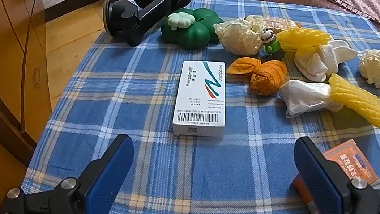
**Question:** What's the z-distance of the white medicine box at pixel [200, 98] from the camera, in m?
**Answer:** 0.222

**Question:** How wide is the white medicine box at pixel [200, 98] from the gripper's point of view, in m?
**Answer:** 0.050

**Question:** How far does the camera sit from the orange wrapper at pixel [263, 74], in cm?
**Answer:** 23.9

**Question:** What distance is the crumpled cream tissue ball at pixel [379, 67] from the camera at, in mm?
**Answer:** 238

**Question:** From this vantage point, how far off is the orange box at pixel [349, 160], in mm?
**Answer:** 141

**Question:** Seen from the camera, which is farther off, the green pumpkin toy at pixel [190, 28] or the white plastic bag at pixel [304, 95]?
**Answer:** green pumpkin toy

